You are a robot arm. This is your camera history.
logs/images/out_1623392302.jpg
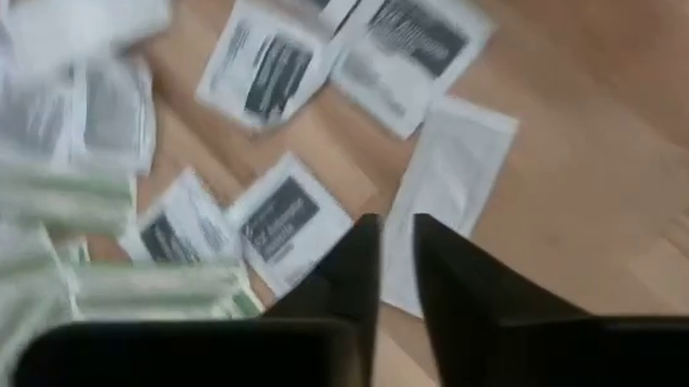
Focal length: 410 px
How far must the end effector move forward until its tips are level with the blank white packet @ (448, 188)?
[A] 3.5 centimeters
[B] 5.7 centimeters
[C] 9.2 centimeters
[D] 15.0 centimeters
[B]
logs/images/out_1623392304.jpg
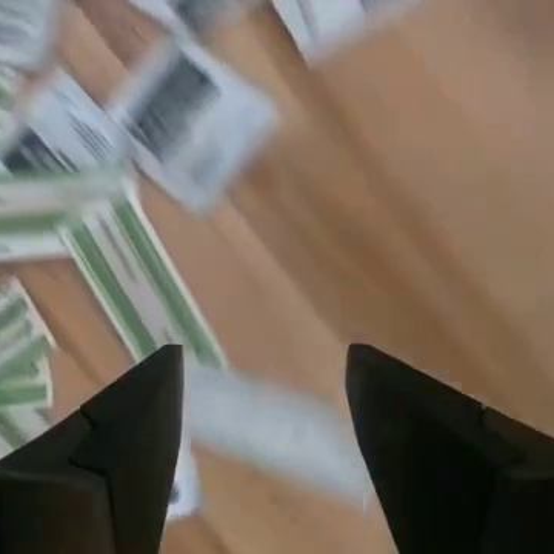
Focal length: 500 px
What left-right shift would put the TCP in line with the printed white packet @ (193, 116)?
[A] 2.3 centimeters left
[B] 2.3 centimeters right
[A]
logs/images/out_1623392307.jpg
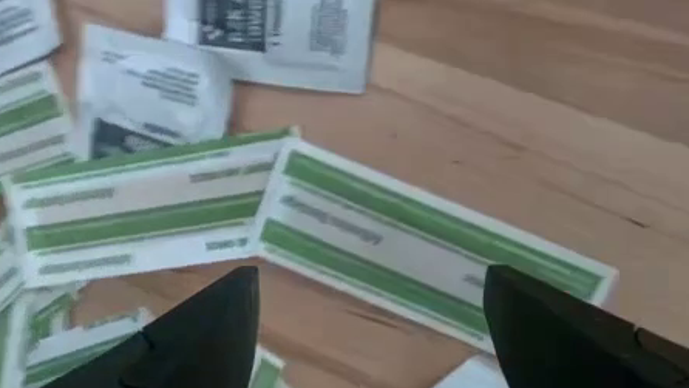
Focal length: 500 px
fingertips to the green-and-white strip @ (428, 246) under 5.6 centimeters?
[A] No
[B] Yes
[B]
